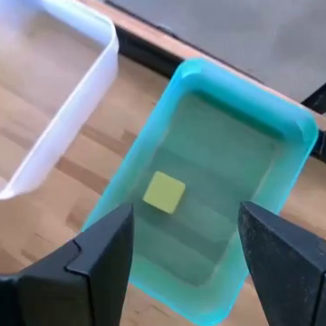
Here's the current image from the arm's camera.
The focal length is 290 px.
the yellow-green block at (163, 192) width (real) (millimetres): 32
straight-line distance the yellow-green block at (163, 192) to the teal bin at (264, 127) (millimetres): 124
